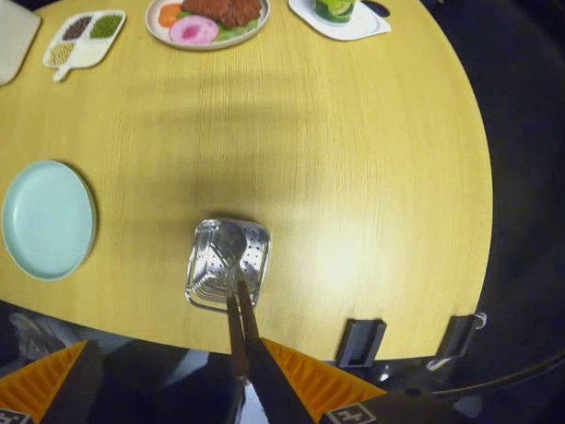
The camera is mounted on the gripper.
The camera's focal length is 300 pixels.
Prompt: From this vantage point, how far off is the point at [287, 149], in cm? A rough figure will do. Return JSON.
Response: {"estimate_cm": 39}

Prompt: The point at [191, 36] is how far from the camera, in cm? A rough figure will do. Return JSON.
Response: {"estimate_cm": 38}

Prompt: Depth to the point at [338, 376], please. In cm, please. A rough figure will do. Return JSON.
Response: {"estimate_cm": 10}

Prompt: camera to the point at [380, 285] distance pls
In cm, please. A rough figure will do. Return JSON.
Response: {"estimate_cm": 37}

Prompt: depth from camera for the point at [183, 206]
In cm, please. A rough figure will do. Return JSON.
Response: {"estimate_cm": 38}

Prompt: Tell me the distance from the camera to the point at [167, 164]. In cm, please. A rough figure will do. Return JSON.
Response: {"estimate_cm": 39}

Prompt: How far away does the point at [403, 288] sit from the point where this was shot, in cm? A rough figure will do. Return JSON.
Response: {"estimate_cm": 37}

